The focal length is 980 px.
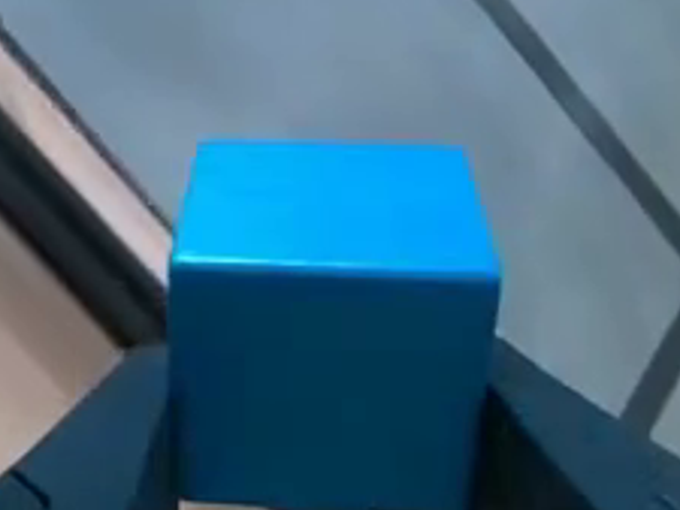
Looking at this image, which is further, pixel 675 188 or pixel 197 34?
pixel 675 188

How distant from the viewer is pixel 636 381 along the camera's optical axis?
187.2 cm

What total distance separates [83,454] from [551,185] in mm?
1845

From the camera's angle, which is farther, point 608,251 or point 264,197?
point 608,251

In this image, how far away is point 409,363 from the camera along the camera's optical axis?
0.304ft

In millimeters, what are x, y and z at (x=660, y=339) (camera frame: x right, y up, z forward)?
(593, -157, 1944)

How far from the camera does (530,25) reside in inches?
77.05

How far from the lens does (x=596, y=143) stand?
1987 millimetres

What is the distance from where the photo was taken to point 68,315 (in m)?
0.332

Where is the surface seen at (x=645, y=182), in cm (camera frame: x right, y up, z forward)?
(59.8, 14.6, 204.2)

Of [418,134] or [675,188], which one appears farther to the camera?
[675,188]

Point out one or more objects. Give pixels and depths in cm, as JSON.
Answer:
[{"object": "small blue cube", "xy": [333, 321], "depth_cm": 9.0}]

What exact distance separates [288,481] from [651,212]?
6.657ft

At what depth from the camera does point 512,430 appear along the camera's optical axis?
3.48 inches

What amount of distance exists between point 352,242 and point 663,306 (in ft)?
6.497

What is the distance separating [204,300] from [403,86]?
165.8 cm

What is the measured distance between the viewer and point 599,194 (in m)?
1.946

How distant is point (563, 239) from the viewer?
185.4 centimetres
